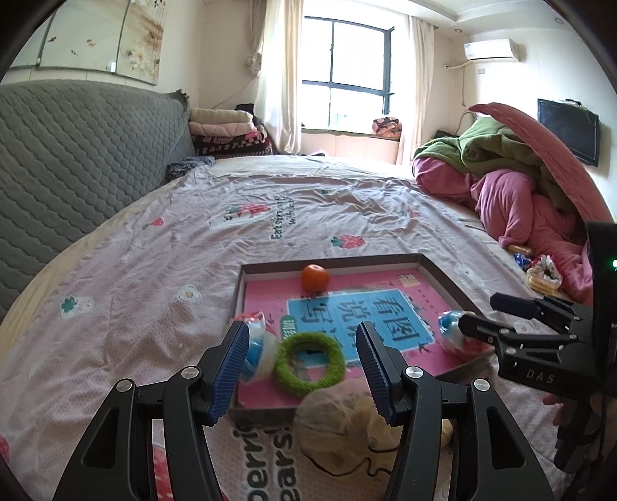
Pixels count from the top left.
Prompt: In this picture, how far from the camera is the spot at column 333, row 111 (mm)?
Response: From the lens, the spot at column 333, row 111 is about 2917 millimeters away.

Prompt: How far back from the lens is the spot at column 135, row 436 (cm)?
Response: Relative to the camera, the spot at column 135, row 436 sits at a depth of 4.2 centimeters.

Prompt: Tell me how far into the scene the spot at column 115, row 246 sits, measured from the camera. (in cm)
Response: Relative to the camera, the spot at column 115, row 246 sits at a depth of 40.3 centimeters.

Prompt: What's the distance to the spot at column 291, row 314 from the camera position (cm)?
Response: Measured from the camera, the spot at column 291, row 314 is 29.6 centimeters away.

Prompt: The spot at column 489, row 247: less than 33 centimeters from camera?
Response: No

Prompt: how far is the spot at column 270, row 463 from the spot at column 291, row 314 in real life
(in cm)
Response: The direct distance between the spot at column 291, row 314 and the spot at column 270, row 463 works out to 18.4 centimeters.

